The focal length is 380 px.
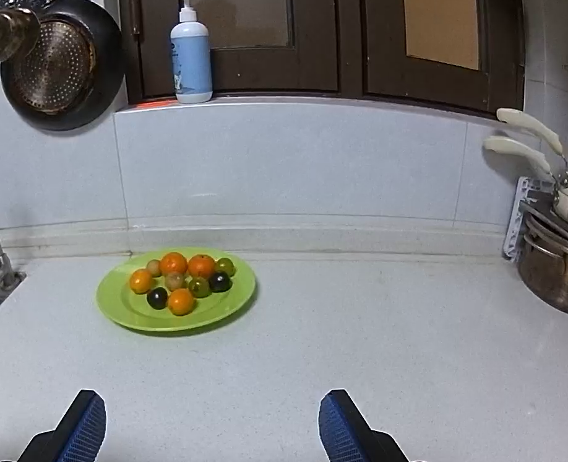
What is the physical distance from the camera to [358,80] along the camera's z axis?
0.621 metres

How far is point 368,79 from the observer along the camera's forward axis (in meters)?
0.620

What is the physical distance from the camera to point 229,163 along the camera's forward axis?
0.596 metres

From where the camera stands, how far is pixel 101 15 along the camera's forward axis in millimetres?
459

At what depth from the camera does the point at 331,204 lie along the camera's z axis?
0.634 m

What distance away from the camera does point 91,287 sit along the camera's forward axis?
51.7cm

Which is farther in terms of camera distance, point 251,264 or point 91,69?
point 251,264

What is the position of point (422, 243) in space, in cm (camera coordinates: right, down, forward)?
(24.9, 1.6, 65.4)

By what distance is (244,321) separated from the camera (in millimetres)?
458

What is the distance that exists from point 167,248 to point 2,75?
413 mm

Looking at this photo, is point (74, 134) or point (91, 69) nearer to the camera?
point (91, 69)

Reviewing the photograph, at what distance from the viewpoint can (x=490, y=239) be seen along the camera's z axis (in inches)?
26.11

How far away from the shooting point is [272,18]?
0.590m

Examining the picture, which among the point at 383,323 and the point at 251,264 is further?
the point at 251,264

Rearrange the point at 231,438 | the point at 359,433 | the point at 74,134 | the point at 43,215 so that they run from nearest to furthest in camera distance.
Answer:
the point at 359,433
the point at 231,438
the point at 74,134
the point at 43,215

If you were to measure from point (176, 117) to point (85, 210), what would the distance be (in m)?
0.230

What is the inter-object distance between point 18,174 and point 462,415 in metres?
0.756

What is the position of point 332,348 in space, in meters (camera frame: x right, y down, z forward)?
(0.058, 0.131, 0.419)

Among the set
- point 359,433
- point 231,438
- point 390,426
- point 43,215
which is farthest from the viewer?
point 43,215

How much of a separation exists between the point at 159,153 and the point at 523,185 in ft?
2.083

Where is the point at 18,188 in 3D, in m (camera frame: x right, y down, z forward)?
(-0.472, -0.096, 0.571)

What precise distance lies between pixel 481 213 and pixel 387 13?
1.277ft

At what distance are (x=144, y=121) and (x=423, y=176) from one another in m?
0.463
